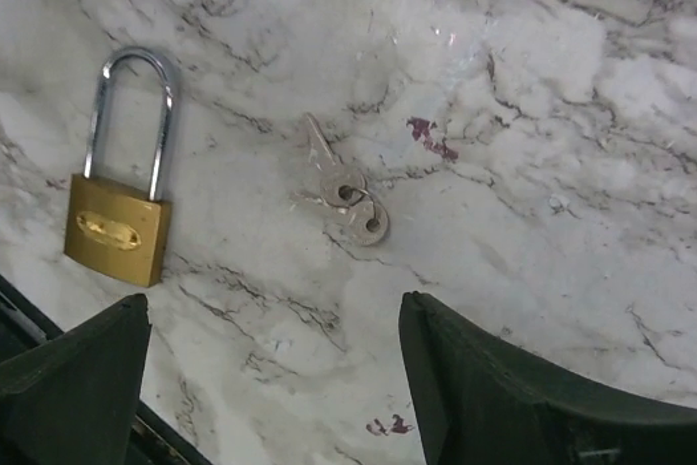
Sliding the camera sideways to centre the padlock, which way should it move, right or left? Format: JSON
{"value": "left"}
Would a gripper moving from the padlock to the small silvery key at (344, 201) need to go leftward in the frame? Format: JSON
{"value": "no"}
